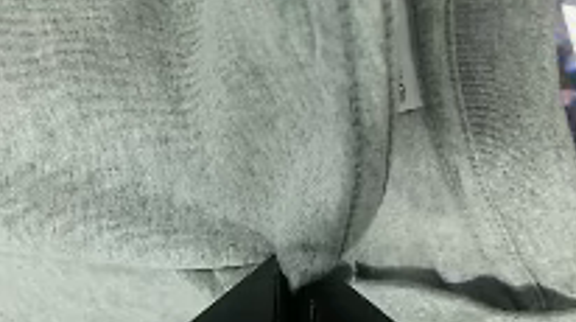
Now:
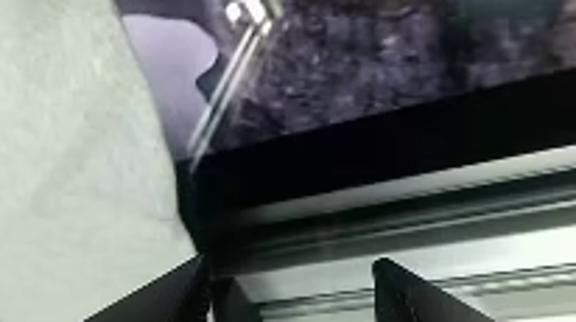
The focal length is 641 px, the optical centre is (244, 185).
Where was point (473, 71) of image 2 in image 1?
out of view
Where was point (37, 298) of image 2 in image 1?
out of view
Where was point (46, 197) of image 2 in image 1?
out of view
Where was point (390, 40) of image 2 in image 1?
out of view
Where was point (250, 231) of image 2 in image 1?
out of view
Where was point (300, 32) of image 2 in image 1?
out of view
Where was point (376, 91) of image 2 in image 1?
out of view
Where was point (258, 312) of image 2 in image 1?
out of view
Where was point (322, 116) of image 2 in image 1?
out of view
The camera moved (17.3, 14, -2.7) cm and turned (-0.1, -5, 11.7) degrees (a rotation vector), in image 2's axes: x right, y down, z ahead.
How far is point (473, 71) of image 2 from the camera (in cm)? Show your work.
Match in image 1: out of view, so can't triangulate
Depth by eye ≈ 25.5 cm
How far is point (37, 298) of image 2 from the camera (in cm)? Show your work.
Match in image 1: out of view, so can't triangulate
Depth by eye ≈ 40.3 cm
